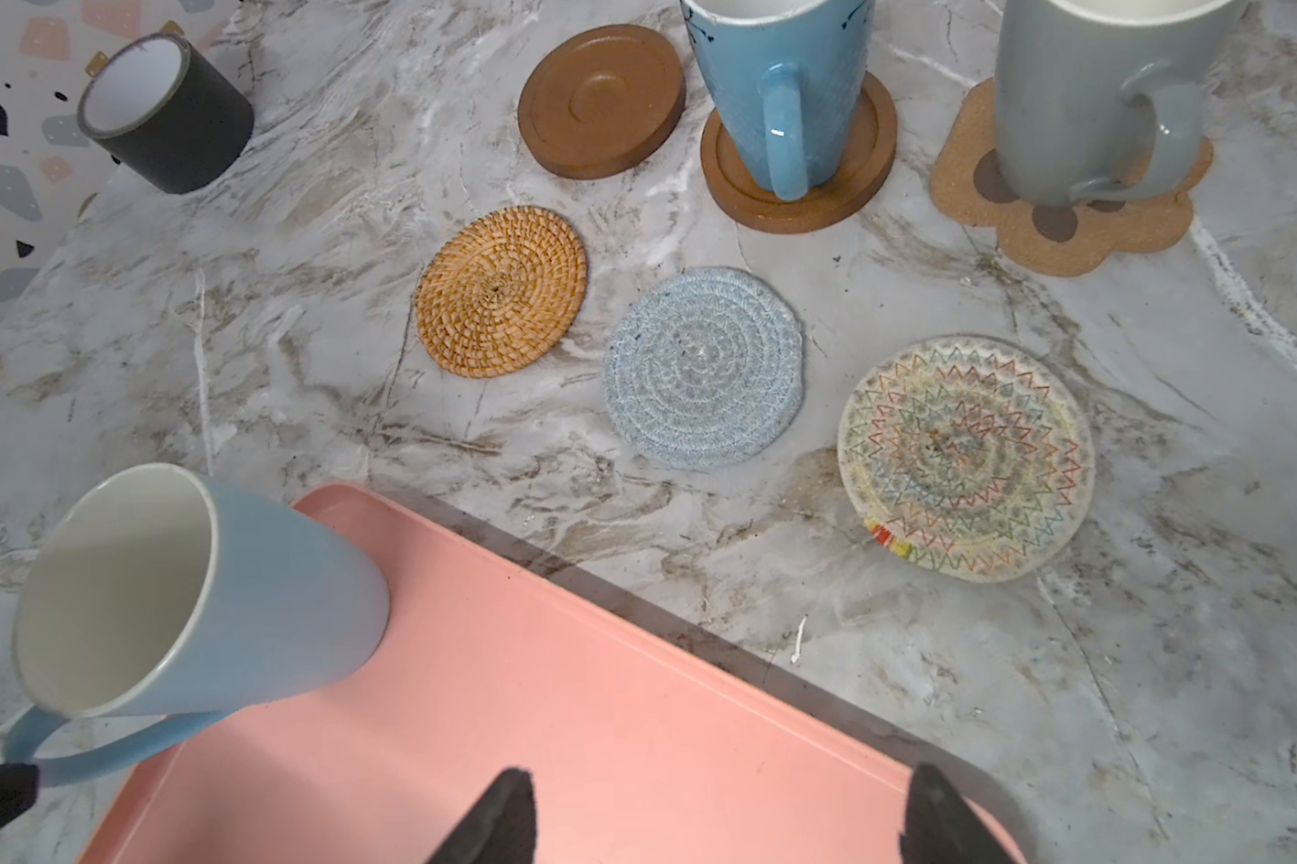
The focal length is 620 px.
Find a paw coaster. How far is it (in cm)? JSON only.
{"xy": [1080, 238], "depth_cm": 29.3}
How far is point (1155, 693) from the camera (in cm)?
23.3
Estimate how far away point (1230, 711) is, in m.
0.23
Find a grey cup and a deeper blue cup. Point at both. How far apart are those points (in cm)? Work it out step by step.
Grey cup: pixel (1107, 48), depth ≈ 21.2 cm
Deeper blue cup: pixel (780, 37), depth ≈ 23.8 cm
Offset across the image ≈ 11.2 cm
Depth offset = 23.8 − 21.2 = 2.6 cm
Distance = √(offset across the image² + depth offset²) = √(11.2² + 2.6²) = 11.5 cm
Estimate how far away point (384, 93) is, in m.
0.45
